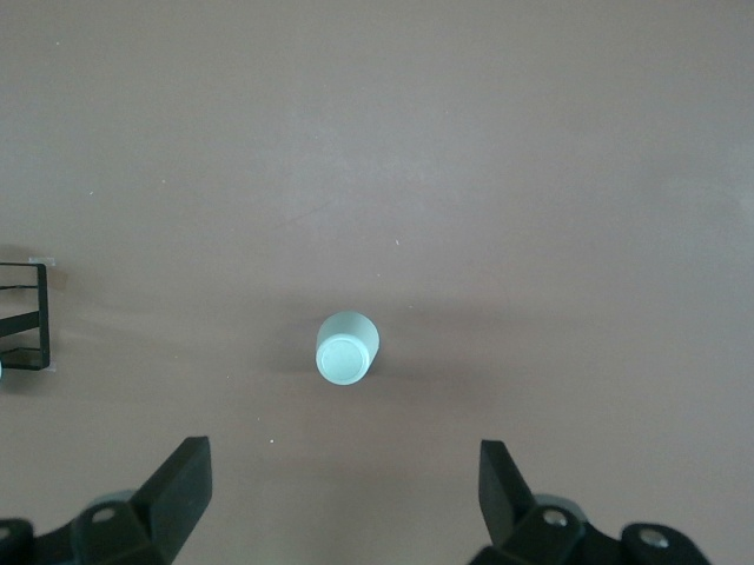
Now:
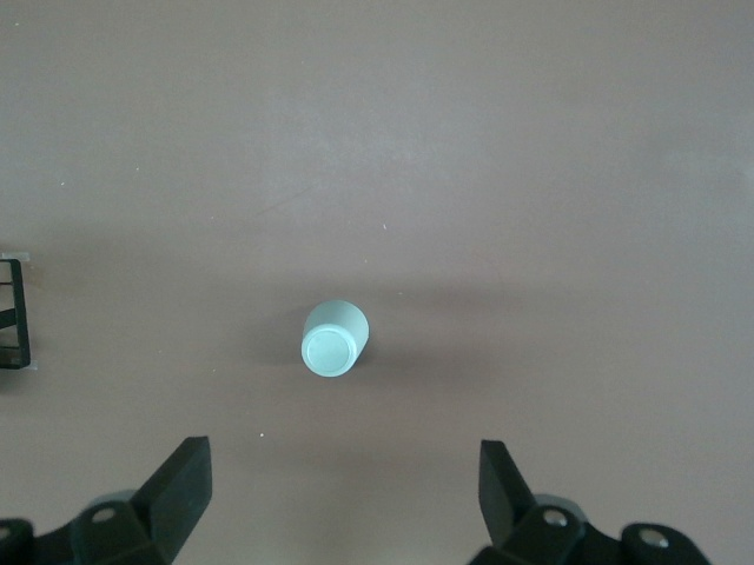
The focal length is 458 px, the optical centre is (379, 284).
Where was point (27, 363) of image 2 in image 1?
[47, 364]
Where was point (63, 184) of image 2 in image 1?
[91, 193]
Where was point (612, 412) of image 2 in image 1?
[611, 427]
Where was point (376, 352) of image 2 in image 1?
[385, 363]
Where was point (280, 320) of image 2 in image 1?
[294, 330]
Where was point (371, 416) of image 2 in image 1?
[379, 425]
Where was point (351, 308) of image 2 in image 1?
[363, 320]
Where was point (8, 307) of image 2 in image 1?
[32, 310]
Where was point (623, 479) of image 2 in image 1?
[622, 493]
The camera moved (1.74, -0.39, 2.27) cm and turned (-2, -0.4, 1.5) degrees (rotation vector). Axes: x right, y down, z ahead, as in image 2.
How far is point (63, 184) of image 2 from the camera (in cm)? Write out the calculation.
Same point in image 1: (91, 193)
Lens distortion: small
Without the rotation = (91, 193) rotated by (2, 0.4, -1.5) degrees = (91, 184)
Shift in x = 91 - 63 = 28 px
Pixels from centre = 91 - 379 = -288 px
Depth = (focal length * move right - pixels from centre * move ahead) / shift = (458 * 1.74 - (-288) * 2.27) / 28 = (796.92 - (-653.76)) / 28 = 1450.68 / 28 = 51.8 cm
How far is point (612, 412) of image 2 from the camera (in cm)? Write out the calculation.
Same point in image 1: (611, 427)
Lens distortion: small
Without the rotation = (611, 427) rotated by (2, 0.4, -1.5) degrees = (616, 404)
Shift in y = 404 - 412 = -8 px, too small to triangulate
Depth by eye ≈ 55.9 cm
